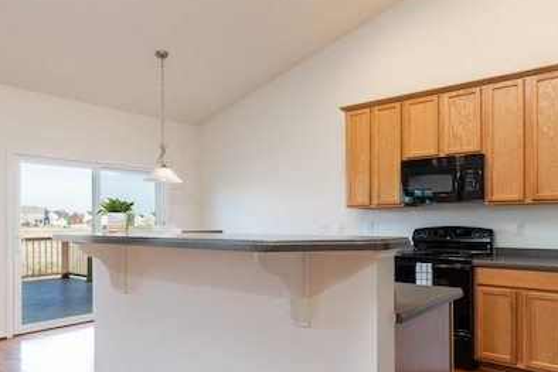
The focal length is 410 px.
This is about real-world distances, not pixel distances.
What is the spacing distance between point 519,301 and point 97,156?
5.02 metres

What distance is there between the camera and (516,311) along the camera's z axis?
282cm

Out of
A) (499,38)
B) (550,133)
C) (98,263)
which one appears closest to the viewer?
(98,263)

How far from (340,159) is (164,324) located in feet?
10.7

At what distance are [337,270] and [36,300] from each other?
17.0 feet

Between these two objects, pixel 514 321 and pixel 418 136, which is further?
pixel 418 136

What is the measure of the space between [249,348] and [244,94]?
15.7 ft

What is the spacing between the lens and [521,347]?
2764 millimetres

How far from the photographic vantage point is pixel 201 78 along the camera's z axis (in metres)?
5.35

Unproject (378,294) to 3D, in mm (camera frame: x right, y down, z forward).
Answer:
(320, 348, 1235)

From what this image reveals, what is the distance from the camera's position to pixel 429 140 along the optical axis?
3.75m

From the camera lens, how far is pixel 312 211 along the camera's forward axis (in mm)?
5090

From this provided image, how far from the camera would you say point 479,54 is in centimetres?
381

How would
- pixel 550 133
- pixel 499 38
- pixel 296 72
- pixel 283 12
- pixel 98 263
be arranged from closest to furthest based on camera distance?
pixel 98 263 → pixel 550 133 → pixel 499 38 → pixel 283 12 → pixel 296 72

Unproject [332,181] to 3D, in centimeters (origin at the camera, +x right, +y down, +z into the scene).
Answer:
(67, -4, 490)

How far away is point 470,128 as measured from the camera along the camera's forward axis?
136 inches

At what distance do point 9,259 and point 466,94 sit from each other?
4.98 m

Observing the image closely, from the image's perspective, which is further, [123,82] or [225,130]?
[225,130]

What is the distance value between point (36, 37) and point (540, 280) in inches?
189

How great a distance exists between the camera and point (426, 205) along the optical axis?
3.90 metres

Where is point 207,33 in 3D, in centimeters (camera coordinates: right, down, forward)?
(-69, -155, 449)

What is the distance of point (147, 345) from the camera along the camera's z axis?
2105mm

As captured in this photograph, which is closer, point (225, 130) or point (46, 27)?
point (46, 27)
